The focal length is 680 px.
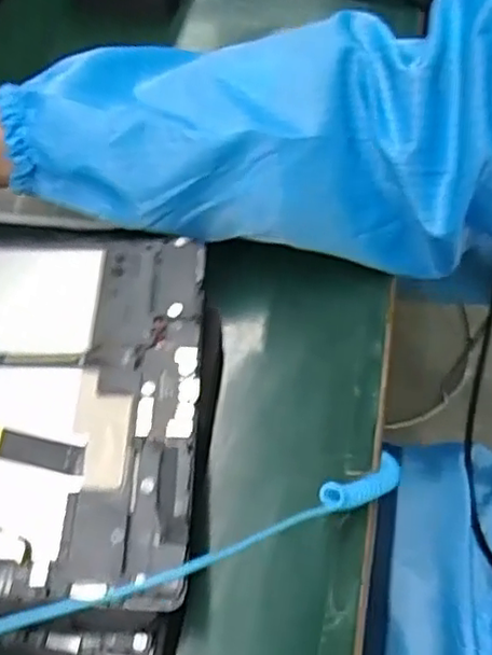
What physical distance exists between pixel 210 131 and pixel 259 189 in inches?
1.41

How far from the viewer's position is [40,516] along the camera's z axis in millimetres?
244

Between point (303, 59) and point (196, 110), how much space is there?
0.056 m

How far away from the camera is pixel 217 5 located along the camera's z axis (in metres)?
0.489

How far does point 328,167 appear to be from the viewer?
1.020ft

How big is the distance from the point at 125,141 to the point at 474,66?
15.4cm

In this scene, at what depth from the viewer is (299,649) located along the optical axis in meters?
0.273

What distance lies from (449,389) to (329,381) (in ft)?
2.746

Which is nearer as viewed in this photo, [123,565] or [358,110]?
[123,565]

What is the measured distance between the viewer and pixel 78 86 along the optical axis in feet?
0.958

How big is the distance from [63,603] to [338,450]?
0.443 feet

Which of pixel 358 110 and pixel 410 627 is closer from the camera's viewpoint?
pixel 358 110

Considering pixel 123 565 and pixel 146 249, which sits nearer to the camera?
pixel 123 565

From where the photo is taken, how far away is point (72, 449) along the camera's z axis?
256 millimetres

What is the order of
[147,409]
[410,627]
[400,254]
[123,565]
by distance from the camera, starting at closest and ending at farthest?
[123,565] < [147,409] < [400,254] < [410,627]

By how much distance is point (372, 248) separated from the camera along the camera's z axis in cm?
34.1

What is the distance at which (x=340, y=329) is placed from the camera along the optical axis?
0.345 m

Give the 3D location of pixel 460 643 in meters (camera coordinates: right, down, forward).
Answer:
(0.133, 0.197, 0.451)

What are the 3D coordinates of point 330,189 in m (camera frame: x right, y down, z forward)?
(0.039, -0.065, 0.316)

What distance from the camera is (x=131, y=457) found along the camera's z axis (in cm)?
25.3

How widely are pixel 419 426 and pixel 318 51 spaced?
2.911ft

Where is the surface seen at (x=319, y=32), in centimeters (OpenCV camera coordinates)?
(3.5, -14.2, 31.8)

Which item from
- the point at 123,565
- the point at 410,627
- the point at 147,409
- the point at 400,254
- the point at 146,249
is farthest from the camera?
the point at 410,627
